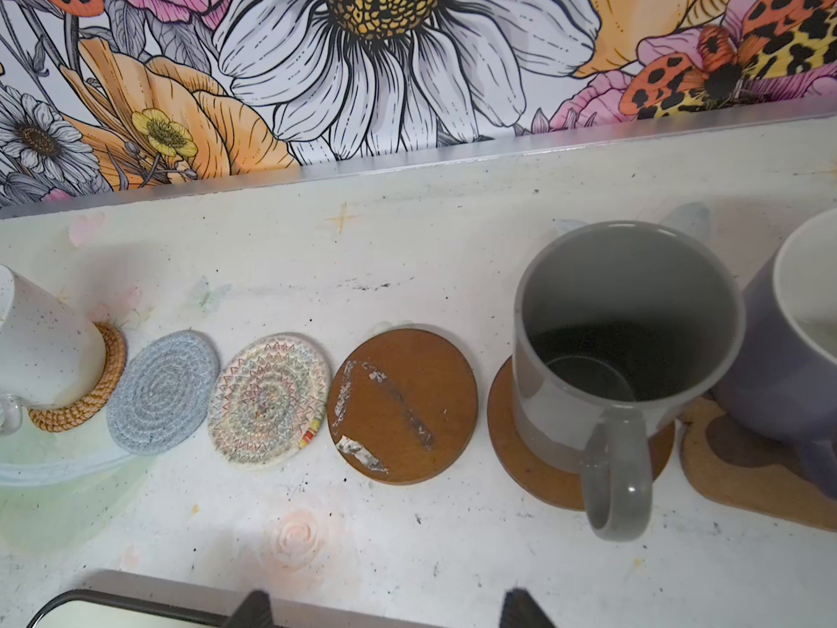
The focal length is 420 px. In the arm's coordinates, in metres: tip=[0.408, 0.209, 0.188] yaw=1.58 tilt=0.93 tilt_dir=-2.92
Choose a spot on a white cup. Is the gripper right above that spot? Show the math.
White cup: pixel (9, 342)
Spot straight below the gripper: (459, 593)
Offset right in the image ≈ -0.307 m
Offset up in the image ≈ 0.159 m
Image right, in the arm's axes = (cos(yaw), sin(yaw)) = (cos(1.58), sin(1.58)) = (-0.009, 1.000)
Image up, in the arm's axes = (-sin(yaw), cos(yaw)) = (-1.000, -0.009)
Move = offset right × image right + offset up × image up = -0.307 × (-0.009, 1.000) + 0.159 × (-1.000, -0.009) = (-0.156, -0.308) m
Target = tip + move = (0.408, 0.209) + (-0.156, -0.308) = (0.252, -0.099) m
Distance to move = √((-0.156)² + (-0.308)²) = 0.345 m
Lined up (within 0.02 m)? 0.345 ≥ 0.02, so no
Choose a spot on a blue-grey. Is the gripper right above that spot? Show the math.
Blue-grey: pixel (163, 395)
Spot straight below the gripper: (459, 593)
Offset right in the image ≈ -0.242 m
Offset up in the image ≈ 0.145 m
Image right, in the arm's axes = (cos(yaw), sin(yaw)) = (cos(1.58), sin(1.58)) = (-0.009, 1.000)
Image up, in the arm's axes = (-sin(yaw), cos(yaw)) = (-1.000, -0.009)
Move = offset right × image right + offset up × image up = -0.242 × (-0.009, 1.000) + 0.145 × (-1.000, -0.009) = (-0.143, -0.243) m
Target = tip + move = (0.408, 0.209) + (-0.143, -0.243) = (0.265, -0.034) m
Distance to move = √((-0.143)² + (-0.243)²) = 0.282 m
Lined up (within 0.02 m)? 0.282 ≥ 0.02, so no
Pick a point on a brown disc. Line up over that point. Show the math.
Brown disc: pixel (529, 464)
Spot straight below the gripper: (459, 593)
Offset right in the image ≈ 0.050 m
Offset up in the image ≈ 0.068 m
Image right, in the arm's axes = (cos(yaw), sin(yaw)) = (cos(1.58), sin(1.58)) = (-0.009, 1.000)
Image up, in the arm's axes = (-sin(yaw), cos(yaw)) = (-1.000, -0.009)
Move = offset right × image right + offset up × image up = 0.050 × (-0.009, 1.000) + 0.068 × (-1.000, -0.009) = (-0.068, 0.049) m
Target = tip + move = (0.408, 0.209) + (-0.068, 0.049) = (0.340, 0.258) m
Distance to move = √((-0.068)² + 0.049²) = 0.084 m
Lined up to begin with (within 0.02 m)? 0.084 ≥ 0.02, so no
